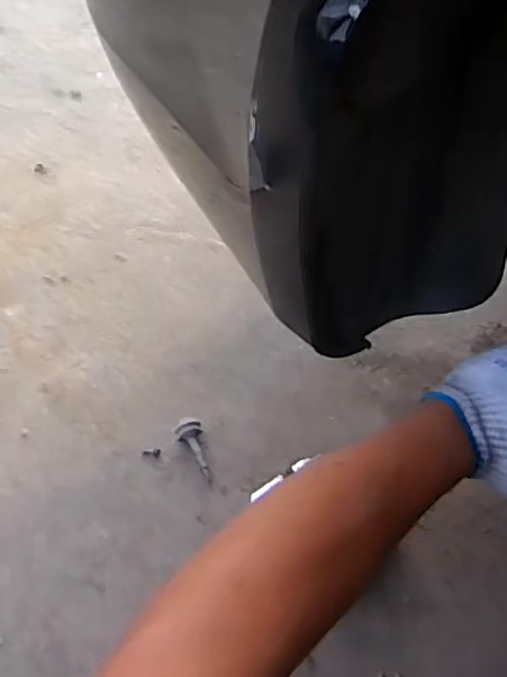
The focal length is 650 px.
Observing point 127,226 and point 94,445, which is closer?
point 94,445

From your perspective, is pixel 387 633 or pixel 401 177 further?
pixel 387 633

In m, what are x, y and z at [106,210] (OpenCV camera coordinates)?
(-0.341, -0.295, 1.551)

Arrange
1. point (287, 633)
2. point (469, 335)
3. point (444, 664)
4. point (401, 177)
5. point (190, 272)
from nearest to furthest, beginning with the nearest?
point (287, 633) < point (401, 177) < point (444, 664) < point (469, 335) < point (190, 272)

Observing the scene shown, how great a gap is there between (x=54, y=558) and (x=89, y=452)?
204 mm

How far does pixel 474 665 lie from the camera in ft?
2.726

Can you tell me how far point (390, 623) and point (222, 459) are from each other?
0.370 meters

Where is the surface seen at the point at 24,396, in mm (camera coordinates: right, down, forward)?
(-419, 108, 1206)

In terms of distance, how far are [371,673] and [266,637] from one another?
62.5 centimetres

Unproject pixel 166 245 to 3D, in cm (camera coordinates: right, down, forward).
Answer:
(-19.9, -21.2, 153.2)

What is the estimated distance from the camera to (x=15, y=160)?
177.2 centimetres

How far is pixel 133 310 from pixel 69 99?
1.052m

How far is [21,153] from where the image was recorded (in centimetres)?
182.8

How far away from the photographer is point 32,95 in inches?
82.48

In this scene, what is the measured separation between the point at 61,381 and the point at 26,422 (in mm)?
108

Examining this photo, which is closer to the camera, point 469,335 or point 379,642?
point 379,642

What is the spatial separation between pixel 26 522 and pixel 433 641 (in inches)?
25.79

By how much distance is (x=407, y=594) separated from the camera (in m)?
0.882

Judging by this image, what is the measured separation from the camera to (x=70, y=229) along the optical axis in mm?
1575

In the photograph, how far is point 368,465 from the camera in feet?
1.222

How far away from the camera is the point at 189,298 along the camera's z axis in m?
1.371

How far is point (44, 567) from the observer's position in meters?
0.944

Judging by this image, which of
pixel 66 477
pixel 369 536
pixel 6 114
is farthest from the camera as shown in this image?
pixel 6 114
